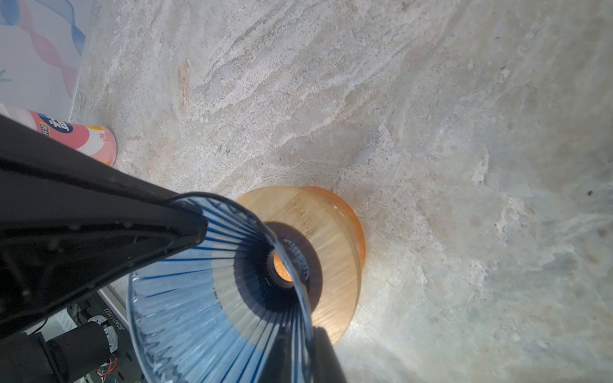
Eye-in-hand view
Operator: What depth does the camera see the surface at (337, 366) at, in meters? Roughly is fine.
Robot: It's roughly 0.07 meters from the lens.
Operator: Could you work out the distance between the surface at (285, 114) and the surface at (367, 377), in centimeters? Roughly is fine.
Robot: Around 25 centimeters, point to point.
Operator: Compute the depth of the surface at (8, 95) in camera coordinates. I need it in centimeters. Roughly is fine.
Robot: The surface at (8, 95) sits about 38 centimeters away.
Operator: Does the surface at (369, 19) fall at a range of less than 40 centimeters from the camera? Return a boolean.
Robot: true
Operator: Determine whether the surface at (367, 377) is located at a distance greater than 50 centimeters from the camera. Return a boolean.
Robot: false
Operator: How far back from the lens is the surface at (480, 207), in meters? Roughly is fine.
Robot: 0.19 meters or so.
